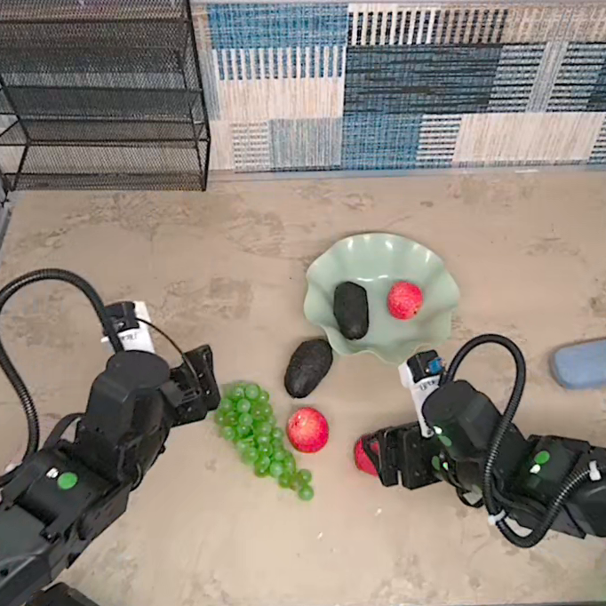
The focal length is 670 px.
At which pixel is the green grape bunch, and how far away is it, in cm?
(243, 413), 88.7 cm
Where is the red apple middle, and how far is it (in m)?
(307, 429), 0.876 m
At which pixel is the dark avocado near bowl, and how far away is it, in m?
(310, 362), 0.933 m
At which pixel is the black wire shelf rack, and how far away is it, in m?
(66, 90), 1.124 m
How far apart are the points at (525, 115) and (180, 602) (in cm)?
93.4
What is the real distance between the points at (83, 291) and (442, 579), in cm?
55.1
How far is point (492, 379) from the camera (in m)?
0.97
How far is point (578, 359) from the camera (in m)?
0.97
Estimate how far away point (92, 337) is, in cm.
103.4
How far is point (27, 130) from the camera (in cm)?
115.8
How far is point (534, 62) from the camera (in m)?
1.11
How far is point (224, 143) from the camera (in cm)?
121.6
